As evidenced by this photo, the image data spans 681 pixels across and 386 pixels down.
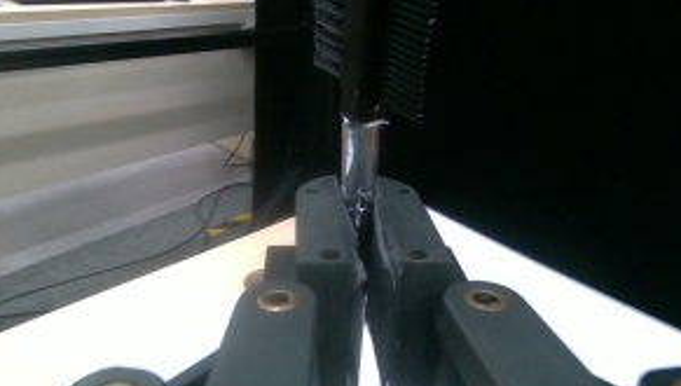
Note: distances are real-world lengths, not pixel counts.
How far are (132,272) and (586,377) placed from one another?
1.622 m

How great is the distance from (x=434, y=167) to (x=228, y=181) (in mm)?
1052

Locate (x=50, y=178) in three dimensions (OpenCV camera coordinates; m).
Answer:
(-0.828, -0.040, 1.382)

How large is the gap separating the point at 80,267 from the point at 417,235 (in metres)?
1.643

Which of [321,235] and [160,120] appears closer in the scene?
[321,235]

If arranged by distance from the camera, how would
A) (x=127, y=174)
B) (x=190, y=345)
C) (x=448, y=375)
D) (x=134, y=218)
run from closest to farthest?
(x=448, y=375)
(x=190, y=345)
(x=134, y=218)
(x=127, y=174)

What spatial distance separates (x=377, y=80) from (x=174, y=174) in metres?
1.994

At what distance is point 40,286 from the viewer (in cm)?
139.5

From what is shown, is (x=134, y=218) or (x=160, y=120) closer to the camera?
(x=160, y=120)

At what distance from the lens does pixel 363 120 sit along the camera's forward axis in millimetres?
89

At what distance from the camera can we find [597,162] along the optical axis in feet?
3.298

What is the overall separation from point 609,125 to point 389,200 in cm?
100.9

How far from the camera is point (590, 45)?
0.956 m

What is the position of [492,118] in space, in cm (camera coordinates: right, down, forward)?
(33.2, -16.5, 114.0)

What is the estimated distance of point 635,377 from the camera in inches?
17.61

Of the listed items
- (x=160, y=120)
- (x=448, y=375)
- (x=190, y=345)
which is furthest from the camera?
(x=160, y=120)

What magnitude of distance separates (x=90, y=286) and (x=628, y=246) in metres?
1.360

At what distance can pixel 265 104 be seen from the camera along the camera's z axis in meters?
1.413

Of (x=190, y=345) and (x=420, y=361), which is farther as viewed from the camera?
(x=190, y=345)

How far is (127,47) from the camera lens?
100.5cm

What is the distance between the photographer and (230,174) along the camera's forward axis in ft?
6.911

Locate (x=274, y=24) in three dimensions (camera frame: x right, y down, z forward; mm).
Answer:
(-174, -444, 1318)

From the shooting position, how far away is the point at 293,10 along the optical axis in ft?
4.366
